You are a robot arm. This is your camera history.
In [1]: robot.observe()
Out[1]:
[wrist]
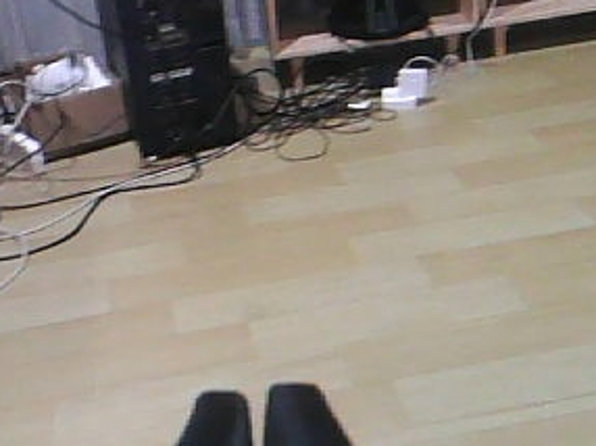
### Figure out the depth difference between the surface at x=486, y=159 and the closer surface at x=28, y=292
about 35cm

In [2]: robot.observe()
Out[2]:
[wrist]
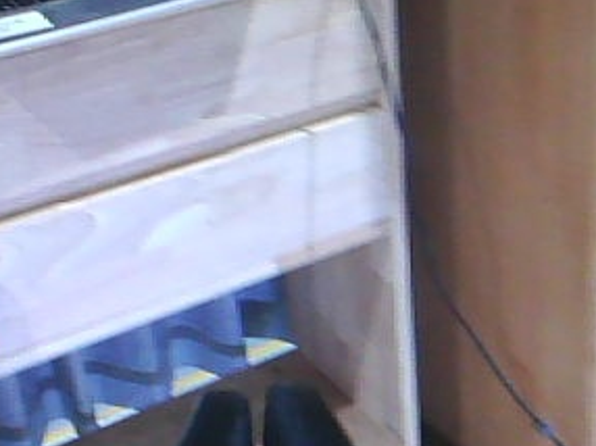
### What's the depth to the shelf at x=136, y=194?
about 100cm

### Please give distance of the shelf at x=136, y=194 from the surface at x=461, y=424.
about 69cm

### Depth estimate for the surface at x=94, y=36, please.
about 93cm

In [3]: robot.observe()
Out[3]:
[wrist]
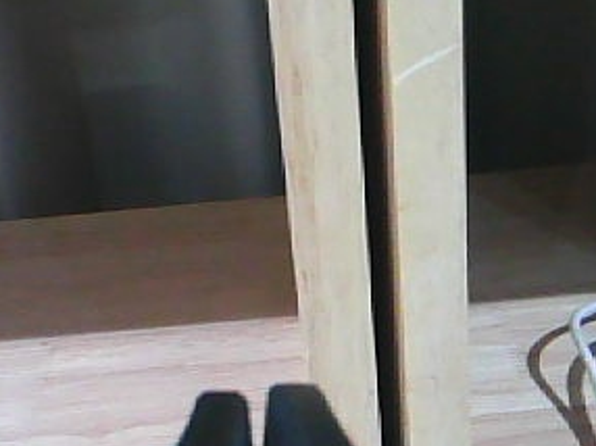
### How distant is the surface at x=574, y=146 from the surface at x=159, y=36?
about 26cm

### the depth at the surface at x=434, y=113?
about 24cm

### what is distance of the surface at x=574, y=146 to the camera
about 63cm

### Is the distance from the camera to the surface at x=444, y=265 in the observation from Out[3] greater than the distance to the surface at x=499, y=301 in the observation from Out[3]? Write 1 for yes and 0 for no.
0

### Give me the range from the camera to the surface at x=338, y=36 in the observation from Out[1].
about 291cm

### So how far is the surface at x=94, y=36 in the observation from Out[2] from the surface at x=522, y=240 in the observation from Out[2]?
about 57cm

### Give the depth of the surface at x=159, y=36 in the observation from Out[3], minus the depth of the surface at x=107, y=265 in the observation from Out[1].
-149cm

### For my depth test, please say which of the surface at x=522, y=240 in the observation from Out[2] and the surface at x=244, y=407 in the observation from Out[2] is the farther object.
the surface at x=522, y=240 in the observation from Out[2]

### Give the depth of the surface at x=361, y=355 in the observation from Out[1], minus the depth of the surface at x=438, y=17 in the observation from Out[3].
152cm

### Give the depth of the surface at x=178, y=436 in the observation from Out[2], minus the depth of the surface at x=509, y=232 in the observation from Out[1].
-65cm

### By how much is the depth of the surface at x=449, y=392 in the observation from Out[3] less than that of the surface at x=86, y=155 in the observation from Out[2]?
70cm

